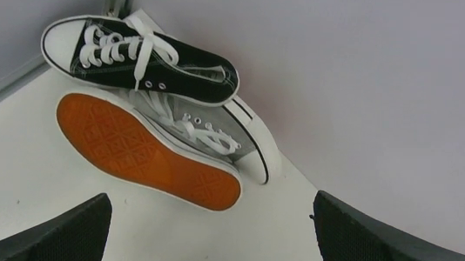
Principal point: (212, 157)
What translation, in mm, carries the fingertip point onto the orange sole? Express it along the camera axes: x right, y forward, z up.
-128, 259, 47
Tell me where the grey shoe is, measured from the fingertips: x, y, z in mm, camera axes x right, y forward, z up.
22, 305, 52
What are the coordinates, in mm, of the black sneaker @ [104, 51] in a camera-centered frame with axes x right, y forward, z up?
-125, 392, 122
